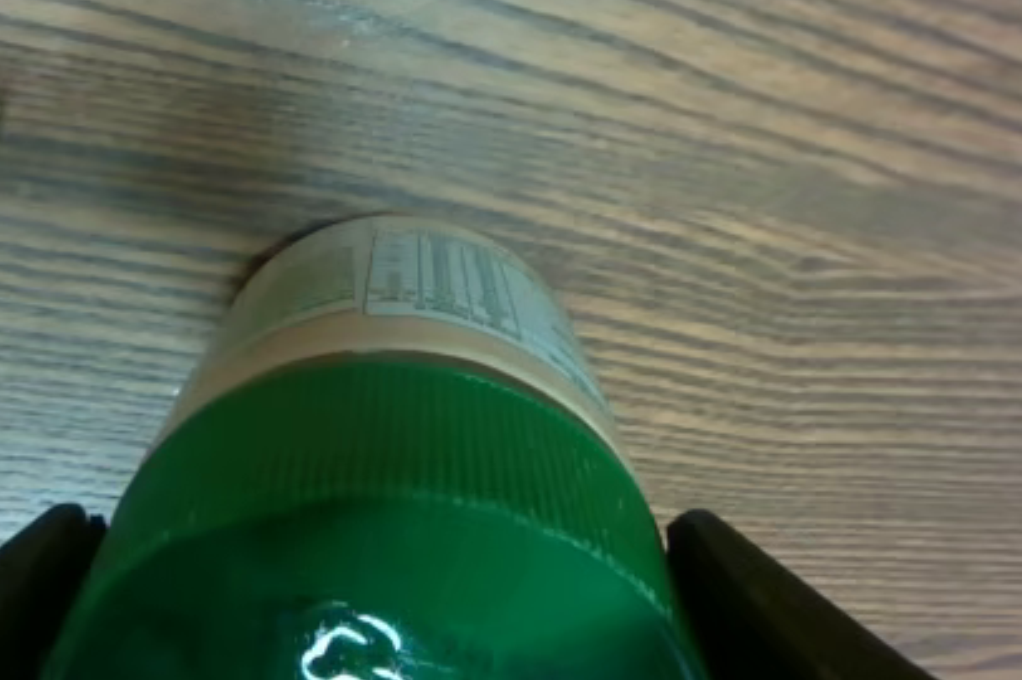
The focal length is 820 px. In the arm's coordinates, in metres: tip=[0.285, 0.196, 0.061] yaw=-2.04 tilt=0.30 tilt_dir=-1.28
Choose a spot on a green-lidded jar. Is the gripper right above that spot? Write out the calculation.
Green-lidded jar: pixel (381, 550)
Spot straight below the gripper: (403, 552)
Offset right in the picture ~ -0.007 m
Offset up in the picture ~ 0.013 m
Picture right, in the arm's axes = (cos(yaw), sin(yaw)) = (cos(-2.04), sin(-2.04)) = (-0.452, -0.892)
Picture up, in the arm's axes = (-sin(yaw), cos(yaw)) = (0.892, -0.452)
Move = offset right * picture right + offset up * picture up = -0.007 * (-0.452, -0.892) + 0.013 * (0.892, -0.452) = (0.015, 0.000) m
Target = tip + move = (0.285, 0.196) + (0.015, 0.000) = (0.300, 0.196) m
Length of the move = sqrt(0.015**2 + 0.000**2) = 0.015 m
Lined up (within 0.02 m)? 0.015 < 0.02, so yes
